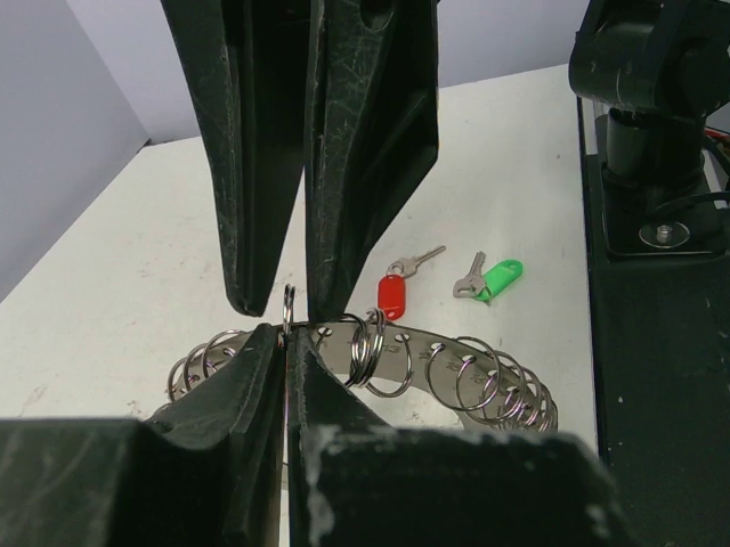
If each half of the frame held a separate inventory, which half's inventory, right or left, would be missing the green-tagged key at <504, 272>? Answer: left
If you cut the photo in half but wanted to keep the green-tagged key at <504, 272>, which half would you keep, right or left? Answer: right
